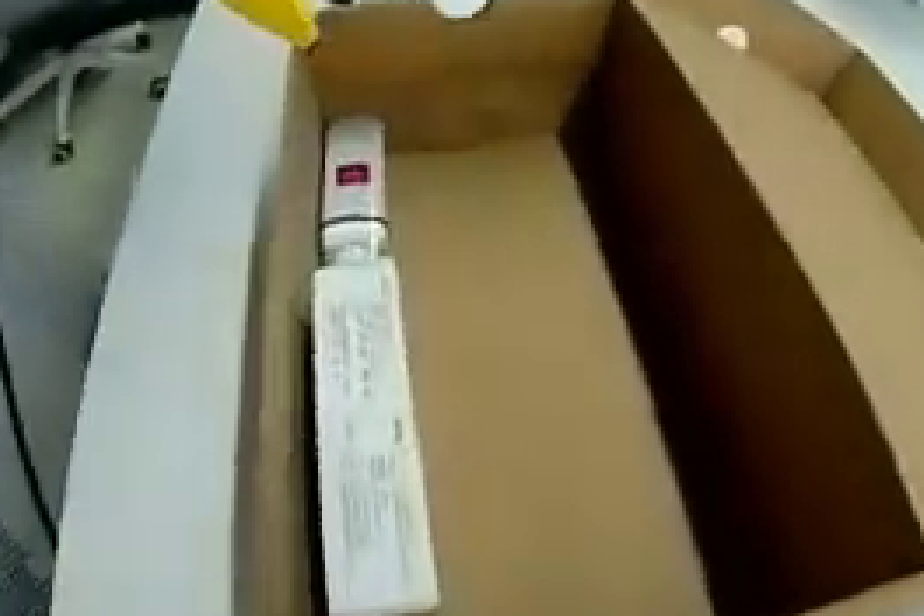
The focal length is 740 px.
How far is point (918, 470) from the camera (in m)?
0.16
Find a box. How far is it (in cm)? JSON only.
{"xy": [757, 390], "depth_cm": 22.4}
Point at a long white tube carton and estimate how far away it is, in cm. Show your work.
Location: (376, 530)
Edges: (320, 477), (421, 467)
Apparent size = sqrt((421 - 320)^2 + (477 - 467)^2) = 101 px
Actual size ≈ 2.7 cm
Depth = focal length * actual size / apparent size = 740 * 2.7 / 101 = 19.8 cm
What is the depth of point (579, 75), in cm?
34.6
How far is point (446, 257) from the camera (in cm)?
32.4
